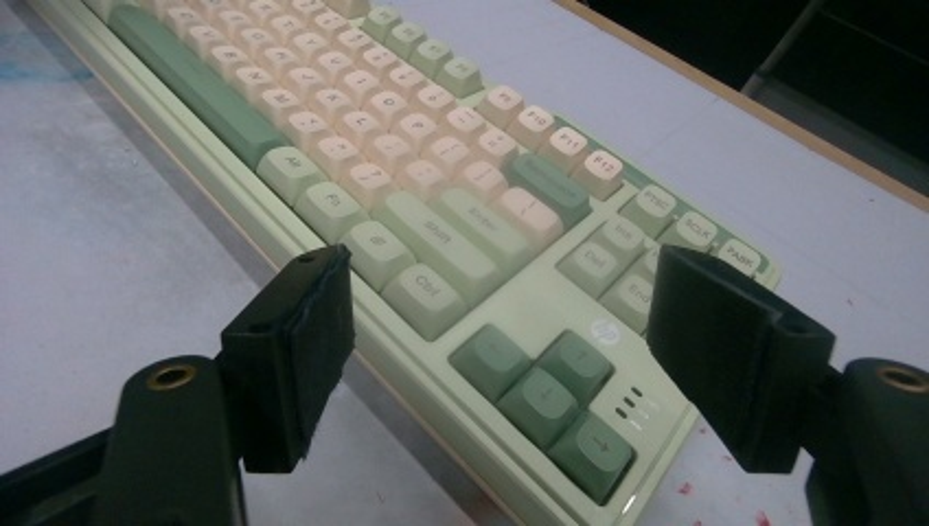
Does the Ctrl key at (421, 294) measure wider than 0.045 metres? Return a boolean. False
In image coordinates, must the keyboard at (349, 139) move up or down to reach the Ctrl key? Down.
